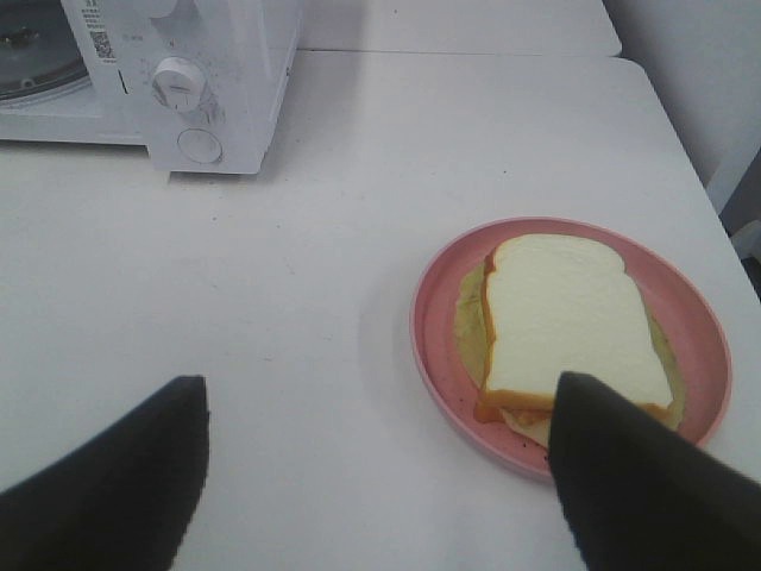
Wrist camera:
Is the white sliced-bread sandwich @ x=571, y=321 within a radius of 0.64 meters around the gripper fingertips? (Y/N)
Y.
